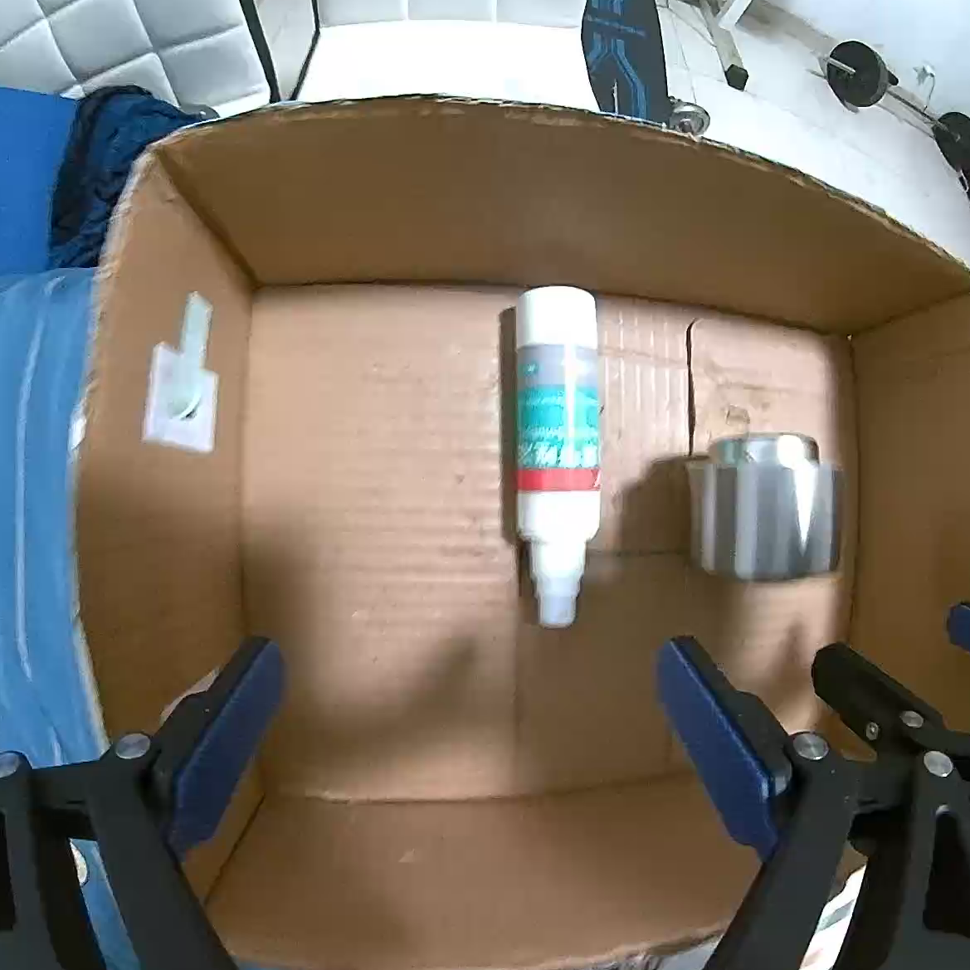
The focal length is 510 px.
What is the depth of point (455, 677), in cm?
20.5
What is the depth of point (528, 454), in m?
0.19
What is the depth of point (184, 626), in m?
0.15
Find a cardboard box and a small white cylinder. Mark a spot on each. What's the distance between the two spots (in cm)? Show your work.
Cardboard box: at (471, 792), depth ≈ 20.6 cm
Small white cylinder: at (554, 316), depth ≈ 18.0 cm
Offset across the image ≈ 20.4 cm
Depth offset = 20.6 − 18.0 = 2.6 cm
Straight-line distance = √(offset across the image² + depth offset²) = √(20.4² + 2.6²) = 20.6 cm
